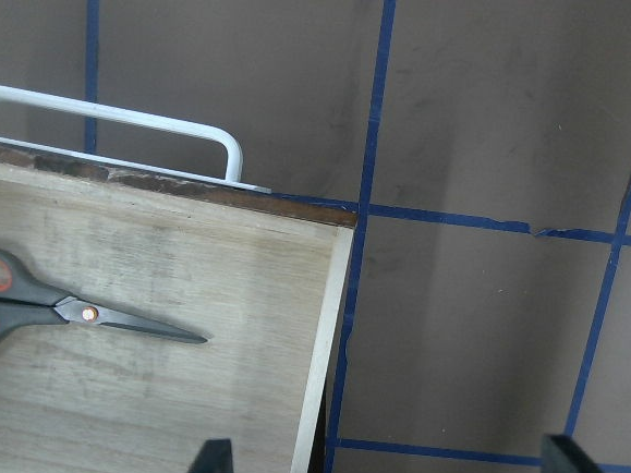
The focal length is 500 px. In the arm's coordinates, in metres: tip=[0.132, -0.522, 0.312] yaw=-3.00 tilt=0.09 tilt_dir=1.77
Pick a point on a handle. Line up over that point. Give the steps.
Handle: at (14, 283)
Spot straight below the gripper: (357, 264)
Offset right in the image ≈ -0.231 m
Offset up in the image ≈ 0.016 m, ignoring height (the point only appears below the landing spot because of the viewpoint)
Image right, in the arm's axes = (cos(yaw), sin(yaw)) = (cos(-3.00), sin(-3.00)) = (-0.990, -0.141)
Image up, in the arm's axes = (-sin(yaw), cos(yaw)) = (0.141, -0.990)
Move = offset right × image right + offset up × image up = -0.231 × (-0.990, -0.141) + 0.016 × (0.141, -0.990) = (0.231, 0.017) m
Goal = tip + move = (0.132, -0.522) + (0.231, 0.017) = (0.363, -0.505) m
Distance to move = √(0.231² + 0.017²) = 0.232 m
Lined up before the move (within 0.02 m)? 0.232 ≥ 0.02, so no
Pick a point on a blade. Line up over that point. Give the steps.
Blade: at (73, 310)
Spot straight below the gripper: (357, 264)
Offset right in the image ≈ -0.195 m
Offset up in the image ≈ -0.003 m
Image right, in the arm's axes = (cos(yaw), sin(yaw)) = (cos(-3.00), sin(-3.00)) = (-0.990, -0.141)
Image up, in the arm's axes = (-sin(yaw), cos(yaw)) = (0.141, -0.990)
Move = offset right × image right + offset up × image up = -0.195 × (-0.990, -0.141) + (-0.003) × (0.141, -0.990) = (0.193, 0.030) m
Goal = tip + move = (0.132, -0.522) + (0.193, 0.030) = (0.325, -0.492) m
Distance to move = √(0.193² + 0.030²) = 0.195 m
Lined up before the move (within 0.02 m)? 0.195 ≥ 0.02, so no
